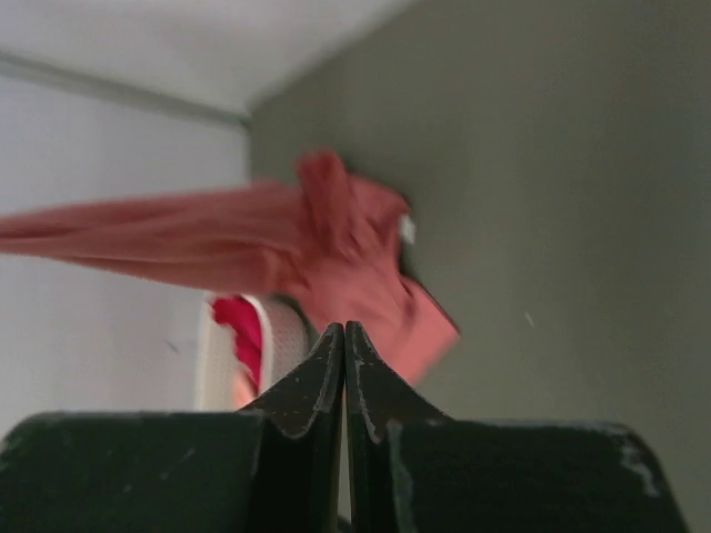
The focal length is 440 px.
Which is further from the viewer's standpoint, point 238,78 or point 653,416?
point 238,78

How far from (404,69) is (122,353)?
0.665 meters

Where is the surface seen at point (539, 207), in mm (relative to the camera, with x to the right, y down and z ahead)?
(169, -58, 399)

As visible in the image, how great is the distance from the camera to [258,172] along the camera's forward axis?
2.607 feet

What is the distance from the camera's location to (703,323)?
30.9 cm

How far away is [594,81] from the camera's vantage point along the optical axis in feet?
1.191

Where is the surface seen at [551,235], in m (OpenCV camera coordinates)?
(0.177, -0.031, 0.390)

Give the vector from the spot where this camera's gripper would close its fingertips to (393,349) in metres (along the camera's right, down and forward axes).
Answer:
(0.050, 0.076, 0.382)

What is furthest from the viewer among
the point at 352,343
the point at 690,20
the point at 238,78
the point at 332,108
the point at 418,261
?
the point at 238,78

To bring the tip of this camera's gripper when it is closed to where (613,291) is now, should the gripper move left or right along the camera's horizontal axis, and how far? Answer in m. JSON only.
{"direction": "right", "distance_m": 0.214}

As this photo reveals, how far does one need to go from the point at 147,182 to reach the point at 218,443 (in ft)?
2.873

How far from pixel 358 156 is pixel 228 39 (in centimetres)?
28.1

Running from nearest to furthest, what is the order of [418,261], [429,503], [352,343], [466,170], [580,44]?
[429,503] < [352,343] < [580,44] < [466,170] < [418,261]

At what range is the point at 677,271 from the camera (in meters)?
0.320

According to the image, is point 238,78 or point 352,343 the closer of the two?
point 352,343

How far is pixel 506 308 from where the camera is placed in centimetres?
42.4

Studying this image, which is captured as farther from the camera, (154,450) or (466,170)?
(466,170)

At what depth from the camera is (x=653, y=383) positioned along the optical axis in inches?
13.07

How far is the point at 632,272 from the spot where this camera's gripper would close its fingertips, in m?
0.296

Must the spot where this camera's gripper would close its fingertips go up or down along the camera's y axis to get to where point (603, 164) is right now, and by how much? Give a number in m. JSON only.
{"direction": "up", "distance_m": 0.107}

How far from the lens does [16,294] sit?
67.4 cm

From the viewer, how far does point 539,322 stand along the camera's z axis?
400 millimetres

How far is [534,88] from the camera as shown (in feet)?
1.318

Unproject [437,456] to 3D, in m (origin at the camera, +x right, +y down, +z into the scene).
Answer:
(0.006, 0.014, 0.032)

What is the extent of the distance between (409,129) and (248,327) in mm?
366

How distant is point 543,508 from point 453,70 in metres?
0.508

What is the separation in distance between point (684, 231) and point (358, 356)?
0.323 m
